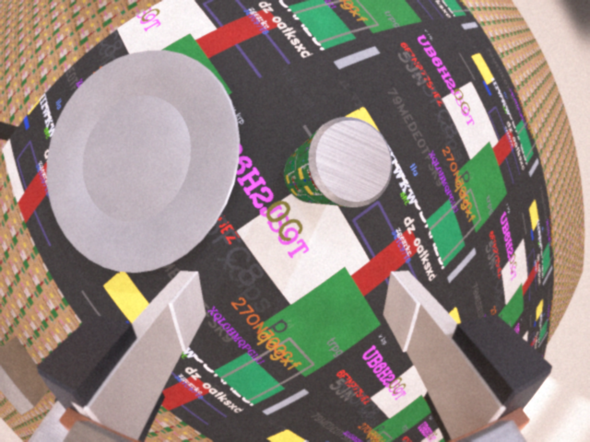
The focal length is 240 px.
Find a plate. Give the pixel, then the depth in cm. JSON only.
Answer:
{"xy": [143, 160], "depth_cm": 23.8}

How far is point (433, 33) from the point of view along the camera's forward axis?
29.9cm

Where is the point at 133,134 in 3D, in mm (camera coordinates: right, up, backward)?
(-191, 102, -231)

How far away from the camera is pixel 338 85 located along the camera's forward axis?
10.89 inches

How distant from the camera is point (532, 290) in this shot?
1.415ft

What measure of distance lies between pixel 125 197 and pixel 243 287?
179 mm

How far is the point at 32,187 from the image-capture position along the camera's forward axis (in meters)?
0.20

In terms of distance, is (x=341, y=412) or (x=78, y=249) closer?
(x=78, y=249)

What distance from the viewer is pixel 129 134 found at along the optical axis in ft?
0.76

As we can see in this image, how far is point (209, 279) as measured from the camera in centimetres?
27.0

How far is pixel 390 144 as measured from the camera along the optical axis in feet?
0.98

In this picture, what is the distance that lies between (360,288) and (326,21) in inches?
14.92

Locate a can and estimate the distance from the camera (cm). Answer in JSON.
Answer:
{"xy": [340, 165], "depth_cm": 16.0}

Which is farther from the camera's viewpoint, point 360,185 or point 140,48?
point 140,48

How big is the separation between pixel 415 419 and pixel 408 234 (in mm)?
459

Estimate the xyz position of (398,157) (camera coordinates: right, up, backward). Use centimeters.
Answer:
(14.0, 8.6, -30.1)

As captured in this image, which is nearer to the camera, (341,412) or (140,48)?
(140,48)

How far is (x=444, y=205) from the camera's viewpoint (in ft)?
1.07

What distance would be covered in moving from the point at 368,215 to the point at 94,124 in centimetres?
37.3
